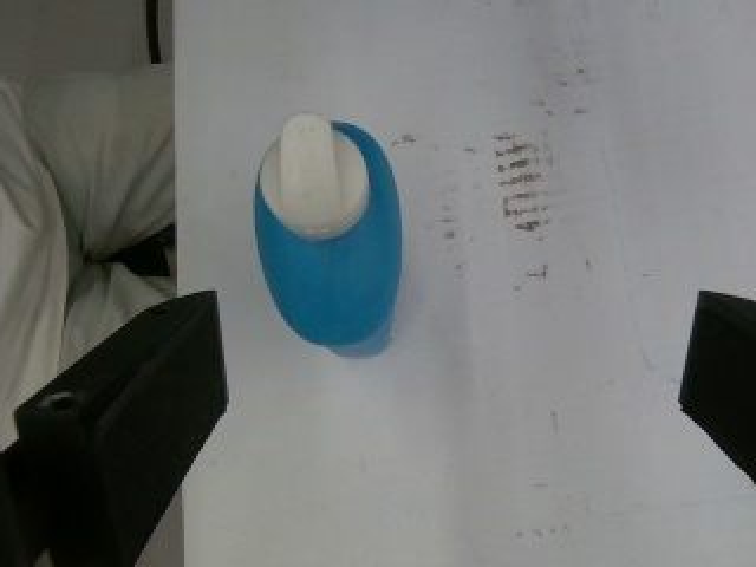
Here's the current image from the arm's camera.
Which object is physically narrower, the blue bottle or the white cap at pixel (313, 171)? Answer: white cap
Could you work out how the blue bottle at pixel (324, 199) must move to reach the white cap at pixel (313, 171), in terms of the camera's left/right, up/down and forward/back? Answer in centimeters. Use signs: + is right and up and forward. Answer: [-0.3, +0.8, -0.2]
